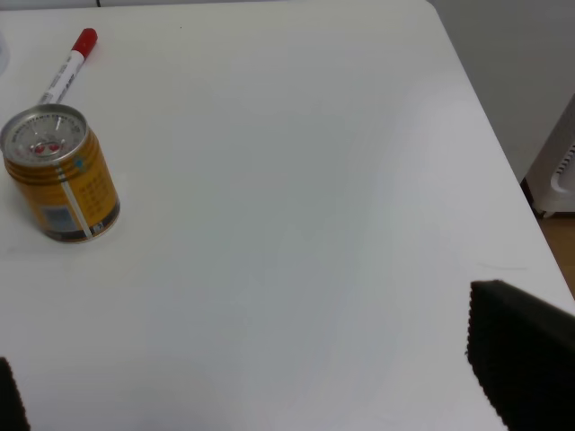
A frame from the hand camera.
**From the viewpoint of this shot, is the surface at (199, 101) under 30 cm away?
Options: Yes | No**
No

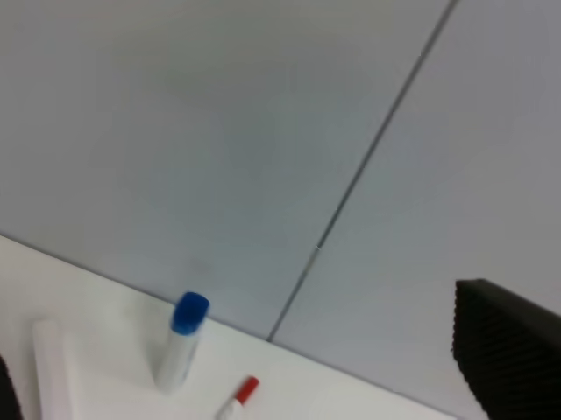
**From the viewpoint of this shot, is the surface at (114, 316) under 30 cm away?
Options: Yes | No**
No

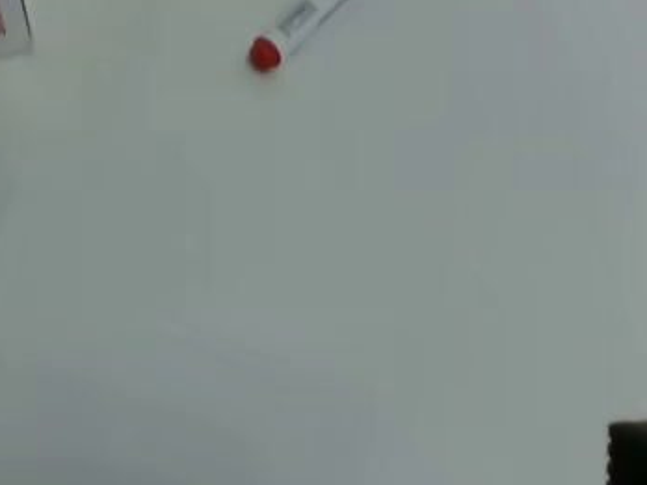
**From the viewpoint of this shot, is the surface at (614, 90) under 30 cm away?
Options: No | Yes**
No

